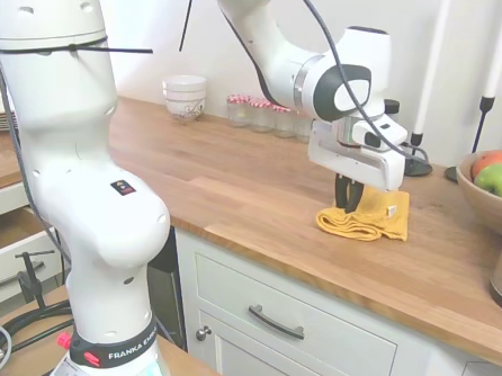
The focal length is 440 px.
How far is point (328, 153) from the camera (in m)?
0.842
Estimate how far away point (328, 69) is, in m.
0.646
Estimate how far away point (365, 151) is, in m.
0.760
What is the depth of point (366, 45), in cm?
66.9
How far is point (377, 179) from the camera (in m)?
0.774
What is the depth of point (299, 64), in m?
0.684
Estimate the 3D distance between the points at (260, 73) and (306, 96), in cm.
11.1
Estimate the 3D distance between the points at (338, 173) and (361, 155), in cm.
7.5
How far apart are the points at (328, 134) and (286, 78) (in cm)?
16.4
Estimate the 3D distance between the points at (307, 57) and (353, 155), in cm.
19.9
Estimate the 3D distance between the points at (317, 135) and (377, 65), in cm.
18.2
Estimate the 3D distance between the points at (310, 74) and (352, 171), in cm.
21.7
